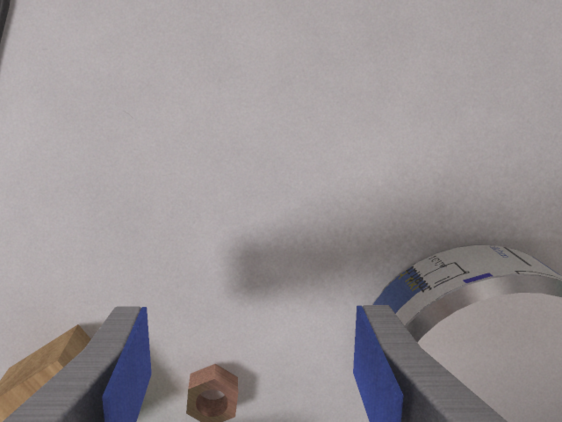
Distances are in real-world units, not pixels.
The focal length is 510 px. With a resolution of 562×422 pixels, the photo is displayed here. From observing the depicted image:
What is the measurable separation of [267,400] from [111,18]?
0.156 m

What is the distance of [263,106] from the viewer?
17.3cm

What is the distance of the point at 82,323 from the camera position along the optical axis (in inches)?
7.50

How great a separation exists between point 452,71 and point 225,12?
3.09 inches

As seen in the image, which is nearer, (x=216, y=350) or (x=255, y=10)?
(x=255, y=10)

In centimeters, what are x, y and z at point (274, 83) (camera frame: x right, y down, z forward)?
(-0.2, -4.3, 17.1)

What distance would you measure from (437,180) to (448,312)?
4.9 centimetres

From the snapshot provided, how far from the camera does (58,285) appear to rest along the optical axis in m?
0.185

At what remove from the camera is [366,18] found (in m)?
0.167

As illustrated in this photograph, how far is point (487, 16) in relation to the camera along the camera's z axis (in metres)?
0.171

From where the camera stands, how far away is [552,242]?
19.8 centimetres

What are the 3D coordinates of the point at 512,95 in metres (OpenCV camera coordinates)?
(0.079, -0.039, 0.180)

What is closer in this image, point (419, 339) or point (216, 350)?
point (419, 339)

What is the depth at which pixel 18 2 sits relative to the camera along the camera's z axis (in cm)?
15.6

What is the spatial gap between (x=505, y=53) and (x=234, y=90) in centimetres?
9.1

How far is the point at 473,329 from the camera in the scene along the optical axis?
16.5 cm
